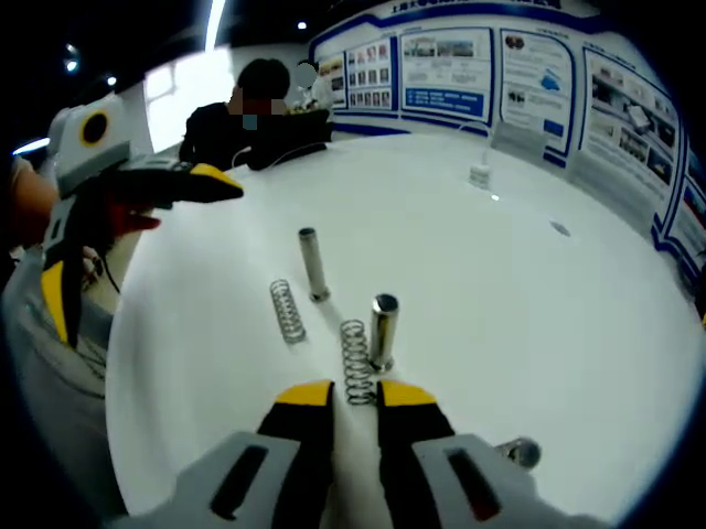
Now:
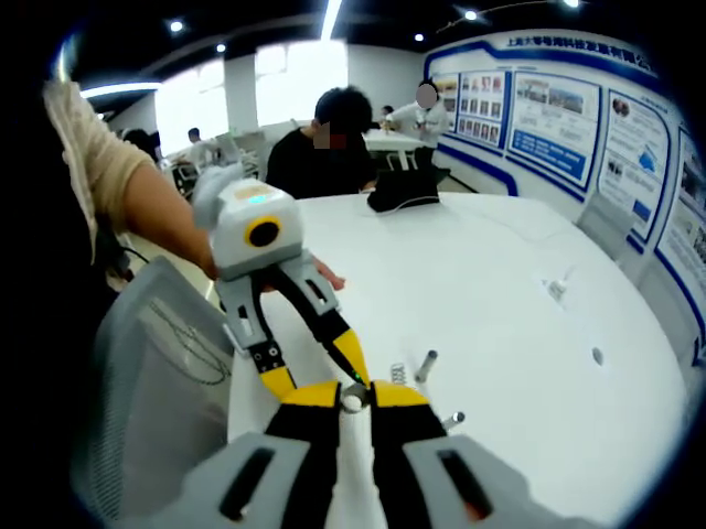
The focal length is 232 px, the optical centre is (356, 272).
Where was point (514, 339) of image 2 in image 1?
[447, 227]
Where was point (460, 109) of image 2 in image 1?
[349, 84]
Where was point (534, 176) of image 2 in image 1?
[433, 126]
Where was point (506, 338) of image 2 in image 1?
[436, 227]
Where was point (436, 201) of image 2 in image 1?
[323, 147]
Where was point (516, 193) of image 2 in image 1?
hidden
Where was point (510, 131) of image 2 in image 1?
[401, 91]
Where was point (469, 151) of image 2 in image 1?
[363, 122]
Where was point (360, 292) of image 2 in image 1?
[234, 234]
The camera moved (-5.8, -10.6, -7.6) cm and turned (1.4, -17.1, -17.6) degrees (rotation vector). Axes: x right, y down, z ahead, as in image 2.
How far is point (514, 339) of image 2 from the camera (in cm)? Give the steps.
In image 1: (447, 227)
Lens distortion: too large to triangulate
Estimated depth ~ 28.7 cm
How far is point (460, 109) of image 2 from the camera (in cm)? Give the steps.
In image 1: (349, 84)
Lens distortion: too large to triangulate
Estimated depth ~ 265.6 cm
